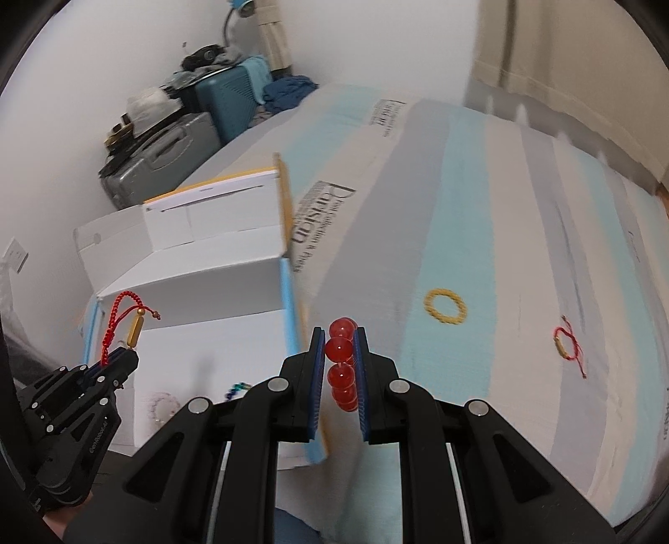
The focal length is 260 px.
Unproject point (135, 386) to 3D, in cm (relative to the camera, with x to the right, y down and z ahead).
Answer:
(-36.2, 20.0, 30.9)

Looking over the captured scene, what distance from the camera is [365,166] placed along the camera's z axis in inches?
24.84

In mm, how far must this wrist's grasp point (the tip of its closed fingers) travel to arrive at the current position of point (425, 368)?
248

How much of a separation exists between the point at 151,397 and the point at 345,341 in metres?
0.401

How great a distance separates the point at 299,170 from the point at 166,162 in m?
0.479

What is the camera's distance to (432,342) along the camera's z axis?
34.9 centimetres

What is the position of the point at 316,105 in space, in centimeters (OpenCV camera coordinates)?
(-10.1, -67.4, 88.4)

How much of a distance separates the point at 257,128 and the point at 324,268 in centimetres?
74.6

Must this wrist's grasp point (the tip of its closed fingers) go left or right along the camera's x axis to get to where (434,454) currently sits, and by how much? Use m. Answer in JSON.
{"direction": "right", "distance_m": 0.021}

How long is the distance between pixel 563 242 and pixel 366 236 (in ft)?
1.607

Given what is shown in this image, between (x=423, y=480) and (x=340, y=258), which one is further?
(x=340, y=258)

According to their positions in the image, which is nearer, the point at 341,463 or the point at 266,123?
the point at 341,463

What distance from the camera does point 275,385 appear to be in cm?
7.3

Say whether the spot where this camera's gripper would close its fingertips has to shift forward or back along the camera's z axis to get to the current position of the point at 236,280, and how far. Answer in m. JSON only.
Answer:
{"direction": "forward", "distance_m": 0.189}

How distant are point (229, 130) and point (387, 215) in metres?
0.774

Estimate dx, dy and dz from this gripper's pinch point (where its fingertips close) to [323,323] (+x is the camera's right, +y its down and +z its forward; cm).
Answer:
(-2.8, 3.9, 24.7)

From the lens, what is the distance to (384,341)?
0.355 meters

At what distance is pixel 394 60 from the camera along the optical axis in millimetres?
803

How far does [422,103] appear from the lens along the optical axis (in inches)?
32.69

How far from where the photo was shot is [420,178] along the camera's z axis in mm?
591

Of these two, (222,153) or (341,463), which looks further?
(222,153)

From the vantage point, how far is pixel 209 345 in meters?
0.359

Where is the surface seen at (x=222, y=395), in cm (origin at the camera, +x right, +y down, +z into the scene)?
(-17.2, 17.7, 31.3)

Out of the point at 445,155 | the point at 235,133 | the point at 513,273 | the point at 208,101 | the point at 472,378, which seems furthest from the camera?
the point at 235,133

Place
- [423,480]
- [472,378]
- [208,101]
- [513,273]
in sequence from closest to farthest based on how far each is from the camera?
[423,480] → [472,378] → [513,273] → [208,101]

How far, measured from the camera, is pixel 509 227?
0.486 meters

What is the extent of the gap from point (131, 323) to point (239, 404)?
0.453 m
